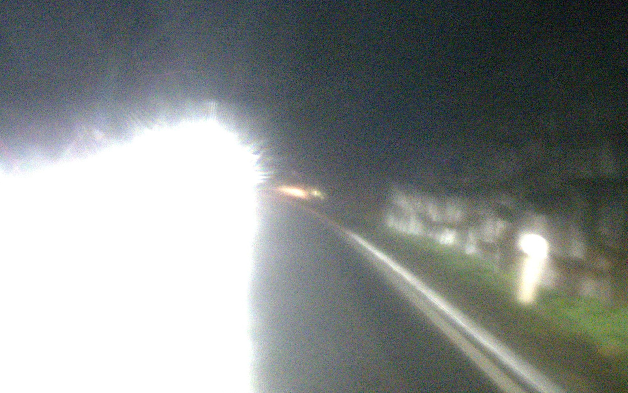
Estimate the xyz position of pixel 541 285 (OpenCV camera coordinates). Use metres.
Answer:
(2.38, 0.96, 11.60)

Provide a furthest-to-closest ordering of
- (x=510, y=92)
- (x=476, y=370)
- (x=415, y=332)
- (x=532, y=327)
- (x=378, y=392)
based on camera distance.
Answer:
(x=510, y=92), (x=415, y=332), (x=532, y=327), (x=476, y=370), (x=378, y=392)

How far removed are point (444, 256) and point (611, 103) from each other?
8.04m

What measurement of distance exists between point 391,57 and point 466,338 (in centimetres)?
5258

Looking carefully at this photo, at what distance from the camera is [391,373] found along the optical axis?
8829 mm

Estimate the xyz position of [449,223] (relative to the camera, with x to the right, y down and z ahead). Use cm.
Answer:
(264, 58, 2141)

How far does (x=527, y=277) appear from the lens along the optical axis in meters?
13.7

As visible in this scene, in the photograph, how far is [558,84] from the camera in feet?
46.2

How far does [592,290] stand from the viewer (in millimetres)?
11194

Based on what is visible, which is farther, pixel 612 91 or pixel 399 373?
pixel 612 91

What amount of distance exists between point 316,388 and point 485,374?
1429 mm

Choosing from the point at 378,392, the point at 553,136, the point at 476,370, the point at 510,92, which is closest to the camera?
the point at 378,392

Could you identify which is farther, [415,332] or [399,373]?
[415,332]

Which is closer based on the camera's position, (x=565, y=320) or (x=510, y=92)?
(x=565, y=320)

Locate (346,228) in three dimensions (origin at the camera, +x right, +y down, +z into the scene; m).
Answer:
(1.02, 1.06, 33.49)

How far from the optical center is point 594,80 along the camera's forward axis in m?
12.4

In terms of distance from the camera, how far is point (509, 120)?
17177 millimetres

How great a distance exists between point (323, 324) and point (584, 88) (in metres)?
3.96

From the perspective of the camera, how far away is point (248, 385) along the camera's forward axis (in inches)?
323

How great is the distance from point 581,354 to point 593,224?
308 centimetres

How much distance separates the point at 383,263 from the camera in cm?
1927

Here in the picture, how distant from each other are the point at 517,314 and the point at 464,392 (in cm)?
354

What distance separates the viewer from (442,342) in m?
10.3
